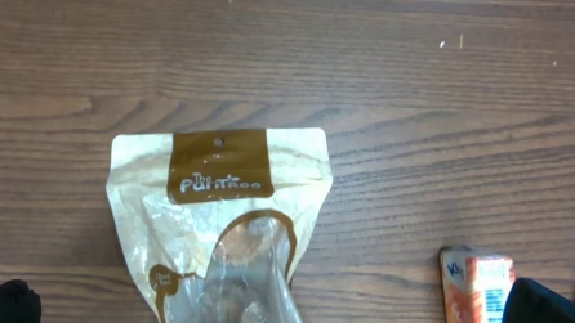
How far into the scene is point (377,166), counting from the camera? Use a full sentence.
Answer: Measured from the camera, point (377,166) is 32.4 centimeters away.
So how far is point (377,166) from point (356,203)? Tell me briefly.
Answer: Straight-line distance, point (377,166) to point (356,203): 3.3 centimeters.
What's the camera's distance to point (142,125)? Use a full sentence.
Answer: The distance between the lens and point (142,125) is 30.3 centimeters.
